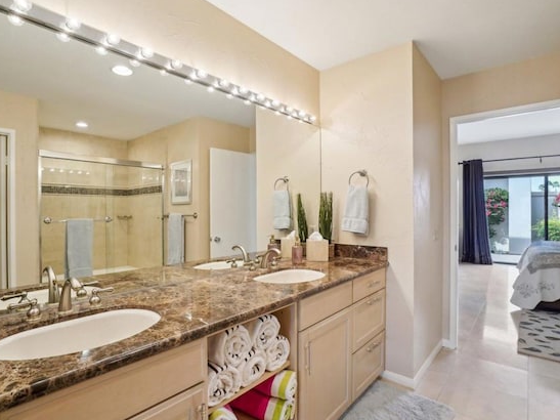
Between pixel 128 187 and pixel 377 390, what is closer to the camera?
pixel 128 187

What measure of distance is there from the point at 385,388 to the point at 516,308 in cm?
285

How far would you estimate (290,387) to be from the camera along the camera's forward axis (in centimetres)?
142

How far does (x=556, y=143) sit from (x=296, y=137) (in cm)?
618

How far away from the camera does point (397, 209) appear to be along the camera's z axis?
2.33 metres

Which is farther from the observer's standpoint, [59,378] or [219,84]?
[219,84]

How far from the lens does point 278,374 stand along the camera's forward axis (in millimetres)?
1446

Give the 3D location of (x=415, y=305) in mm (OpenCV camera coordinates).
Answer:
(964, 687, 2304)

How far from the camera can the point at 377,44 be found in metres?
2.31

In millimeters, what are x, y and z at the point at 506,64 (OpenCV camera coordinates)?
(1841, -1191, 2671)

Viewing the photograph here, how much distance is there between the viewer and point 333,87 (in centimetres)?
267

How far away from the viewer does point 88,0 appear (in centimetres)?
133

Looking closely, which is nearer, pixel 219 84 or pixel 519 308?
pixel 219 84

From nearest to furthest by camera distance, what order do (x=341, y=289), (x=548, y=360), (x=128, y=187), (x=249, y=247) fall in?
(x=128, y=187) → (x=341, y=289) → (x=249, y=247) → (x=548, y=360)

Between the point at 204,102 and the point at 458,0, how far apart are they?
61.8 inches

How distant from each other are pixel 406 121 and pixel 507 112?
3.60ft

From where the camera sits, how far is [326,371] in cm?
168

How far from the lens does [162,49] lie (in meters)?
1.59

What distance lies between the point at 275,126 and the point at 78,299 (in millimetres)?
1722

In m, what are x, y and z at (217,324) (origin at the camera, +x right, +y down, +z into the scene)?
(-0.22, 0.40, 1.08)

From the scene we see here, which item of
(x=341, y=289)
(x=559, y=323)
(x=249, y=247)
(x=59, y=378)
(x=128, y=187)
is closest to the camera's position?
(x=59, y=378)

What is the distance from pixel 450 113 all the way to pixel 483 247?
525 centimetres

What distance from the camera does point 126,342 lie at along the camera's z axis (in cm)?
89
